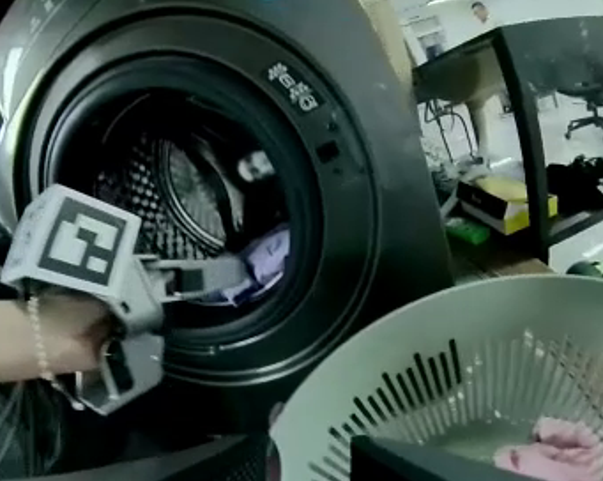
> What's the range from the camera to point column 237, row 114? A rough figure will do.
25cm from the camera.
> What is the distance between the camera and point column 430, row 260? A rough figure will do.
Depth: 28cm.
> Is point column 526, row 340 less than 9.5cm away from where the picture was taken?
No
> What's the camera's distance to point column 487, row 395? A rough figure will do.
The depth is 26cm.
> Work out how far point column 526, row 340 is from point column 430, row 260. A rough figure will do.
Around 14cm, point to point.
